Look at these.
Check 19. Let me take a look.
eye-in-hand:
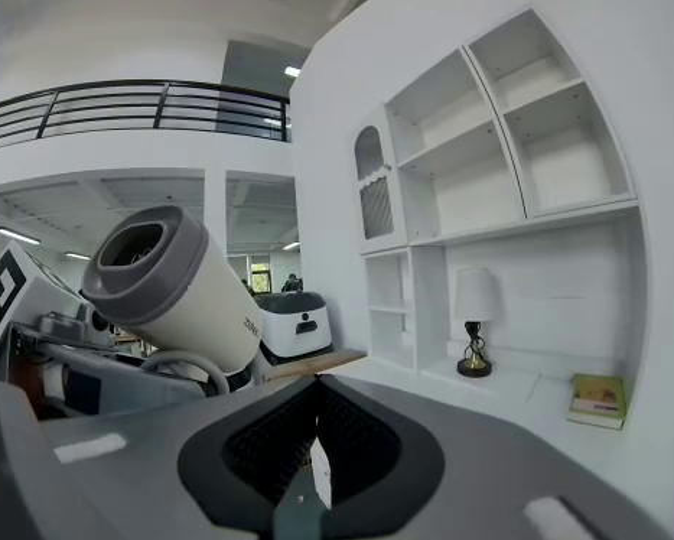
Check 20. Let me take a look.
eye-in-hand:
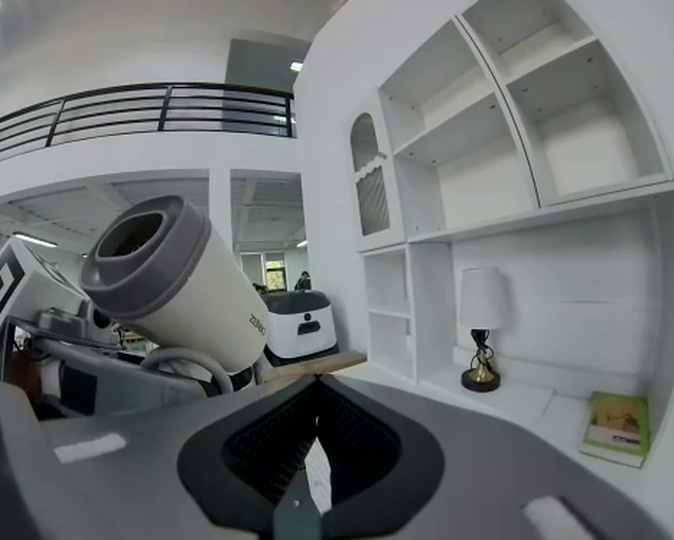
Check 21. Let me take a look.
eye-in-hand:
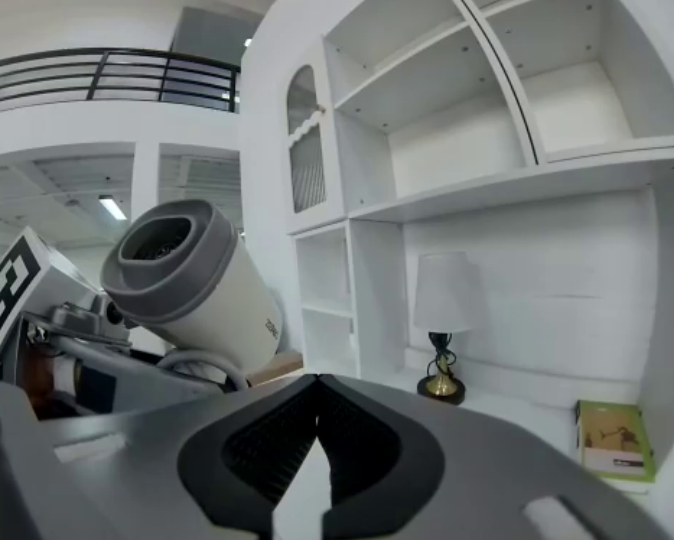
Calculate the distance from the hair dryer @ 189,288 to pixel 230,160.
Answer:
8.4 ft
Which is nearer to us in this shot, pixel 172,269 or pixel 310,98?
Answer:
pixel 172,269
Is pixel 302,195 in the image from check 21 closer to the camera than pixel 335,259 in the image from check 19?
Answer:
yes
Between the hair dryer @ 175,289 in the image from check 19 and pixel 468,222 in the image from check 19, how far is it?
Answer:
3.2 ft
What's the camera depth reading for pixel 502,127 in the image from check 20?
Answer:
1.7 ft
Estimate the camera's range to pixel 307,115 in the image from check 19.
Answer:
6.6 ft
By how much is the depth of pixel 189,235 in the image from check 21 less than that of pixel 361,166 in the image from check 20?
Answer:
2.6 ft
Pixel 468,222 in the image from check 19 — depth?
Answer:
2.7 ft
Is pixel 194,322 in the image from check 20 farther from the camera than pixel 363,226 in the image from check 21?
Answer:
no
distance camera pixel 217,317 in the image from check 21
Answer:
0.3 ft
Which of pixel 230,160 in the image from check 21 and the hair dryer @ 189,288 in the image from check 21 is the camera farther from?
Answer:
pixel 230,160 in the image from check 21
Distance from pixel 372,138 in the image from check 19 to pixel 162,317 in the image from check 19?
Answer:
3.4 ft
